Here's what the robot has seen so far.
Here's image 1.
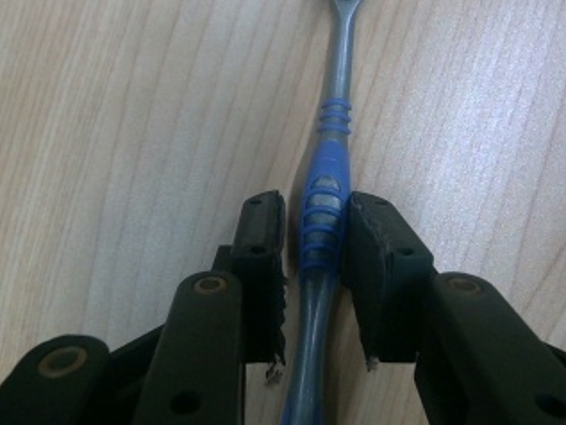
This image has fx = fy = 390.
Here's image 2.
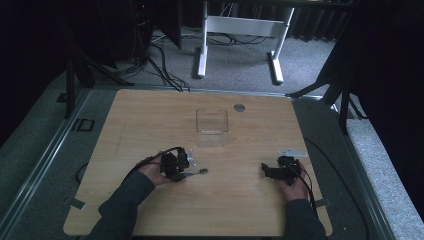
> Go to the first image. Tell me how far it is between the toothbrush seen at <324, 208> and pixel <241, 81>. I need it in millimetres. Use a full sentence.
The 3D distance between the toothbrush seen at <324, 208> and pixel <241, 81> comes to 49 mm.
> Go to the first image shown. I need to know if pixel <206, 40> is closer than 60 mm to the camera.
No
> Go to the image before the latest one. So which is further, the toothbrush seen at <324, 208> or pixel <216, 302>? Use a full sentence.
Checking the toothbrush seen at <324, 208> against pixel <216, 302>, the farther from the camera turns out to be the toothbrush seen at <324, 208>.
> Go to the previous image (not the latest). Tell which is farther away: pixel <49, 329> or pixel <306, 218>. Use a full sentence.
Depth comparison of pixel <49, 329> and pixel <306, 218>: the farther is pixel <49, 329>.
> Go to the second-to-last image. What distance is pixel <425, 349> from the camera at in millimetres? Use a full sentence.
The scene depth at pixel <425, 349> is 72 mm.
